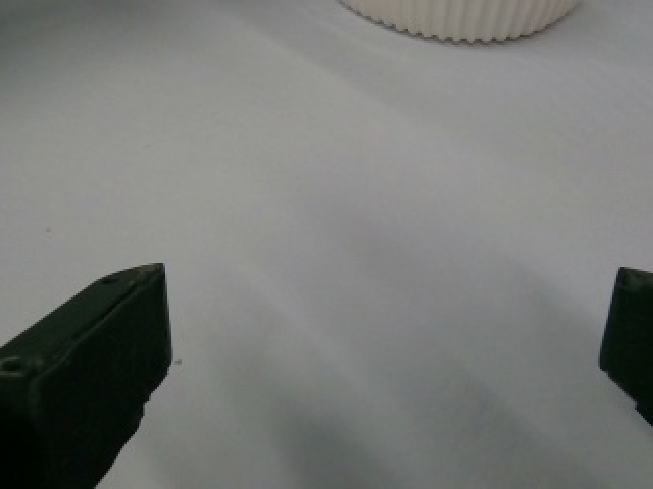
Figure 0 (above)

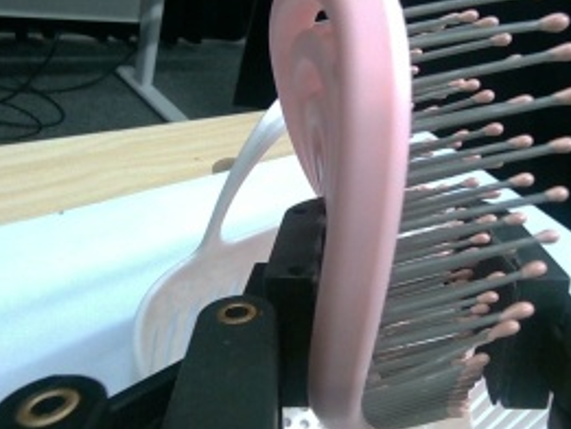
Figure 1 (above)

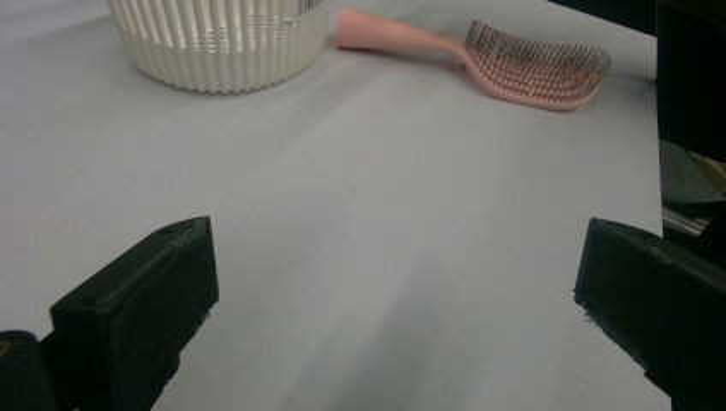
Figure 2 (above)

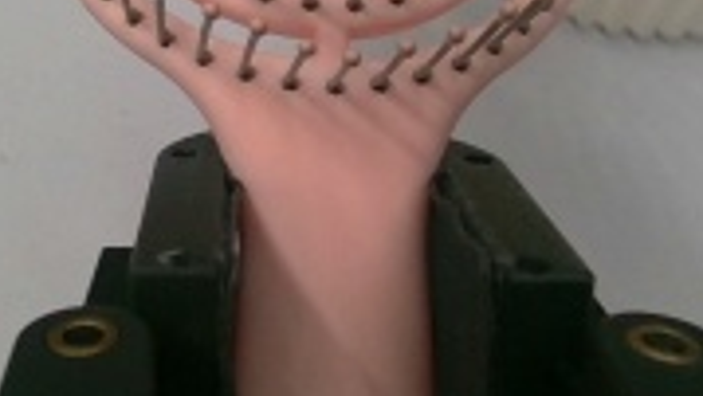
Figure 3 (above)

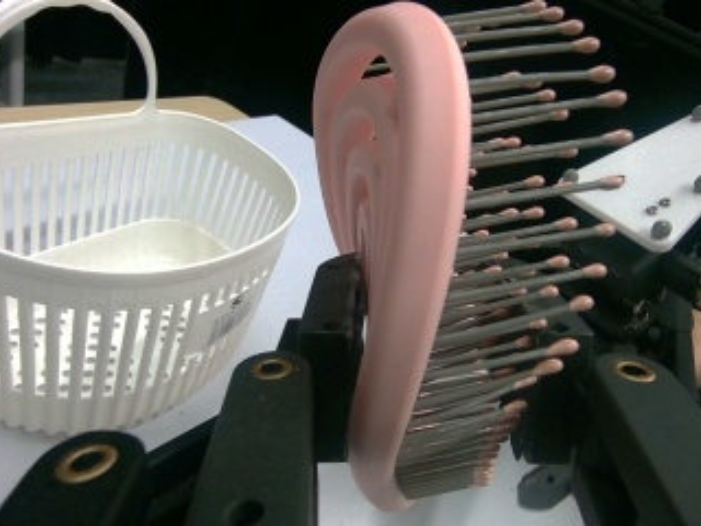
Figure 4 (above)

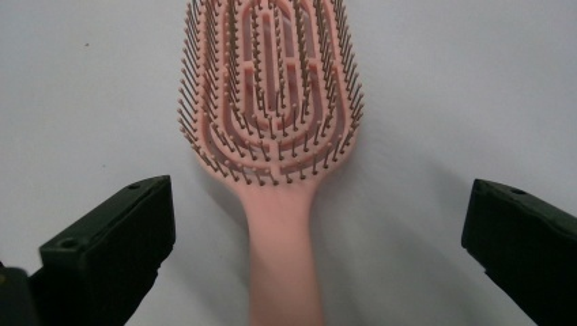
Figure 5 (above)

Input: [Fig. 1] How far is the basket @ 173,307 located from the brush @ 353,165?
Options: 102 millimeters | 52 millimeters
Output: 102 millimeters
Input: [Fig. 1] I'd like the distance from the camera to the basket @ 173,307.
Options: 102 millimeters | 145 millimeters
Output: 145 millimeters
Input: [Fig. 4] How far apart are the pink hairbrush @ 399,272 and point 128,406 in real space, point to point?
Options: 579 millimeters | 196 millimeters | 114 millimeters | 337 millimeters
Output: 196 millimeters
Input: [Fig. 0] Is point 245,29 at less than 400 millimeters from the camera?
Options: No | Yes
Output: Yes
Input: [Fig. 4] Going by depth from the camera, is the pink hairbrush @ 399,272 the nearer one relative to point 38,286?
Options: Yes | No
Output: Yes
